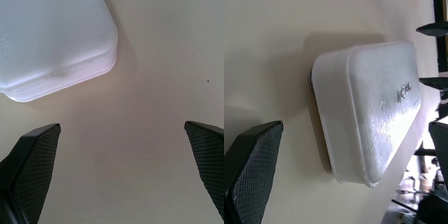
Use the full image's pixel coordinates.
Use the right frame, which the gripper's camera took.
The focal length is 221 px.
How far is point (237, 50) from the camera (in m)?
0.092
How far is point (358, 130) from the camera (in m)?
0.117
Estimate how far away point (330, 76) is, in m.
0.114
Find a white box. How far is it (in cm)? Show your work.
Location: (374, 107)
Endpoints: (359, 46), (380, 178)
Size in the image = sqrt((380 - 359)**2 + (178 - 46)**2) = 134 px
Real size ~ 7.8 cm
Depth = focal length * real size / size in the image = 221 * 7.8 / 134 = 12.9 cm
